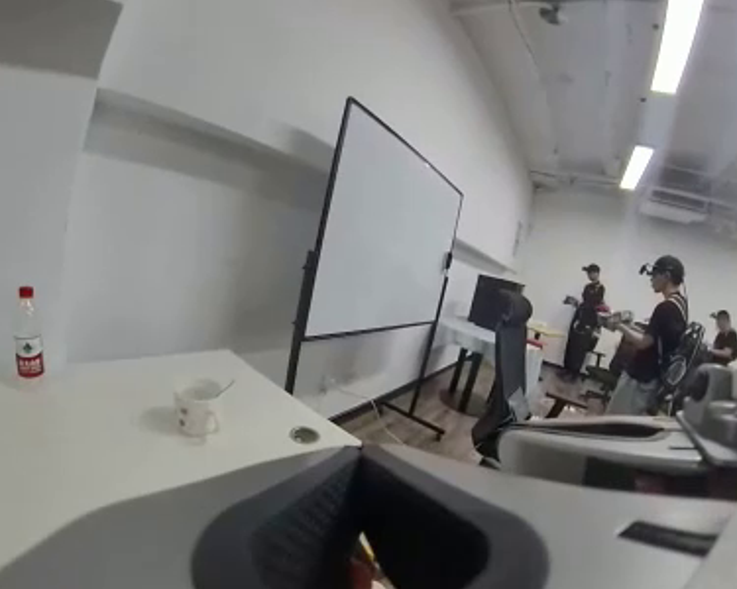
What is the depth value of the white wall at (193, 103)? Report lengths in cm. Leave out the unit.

75.8

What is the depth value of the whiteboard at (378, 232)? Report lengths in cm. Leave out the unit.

130.9

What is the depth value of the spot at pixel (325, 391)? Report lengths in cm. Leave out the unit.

163.3

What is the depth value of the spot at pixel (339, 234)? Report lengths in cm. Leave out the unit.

111.6

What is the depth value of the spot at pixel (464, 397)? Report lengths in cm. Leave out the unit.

260.9

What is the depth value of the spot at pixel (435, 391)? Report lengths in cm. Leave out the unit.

275.6

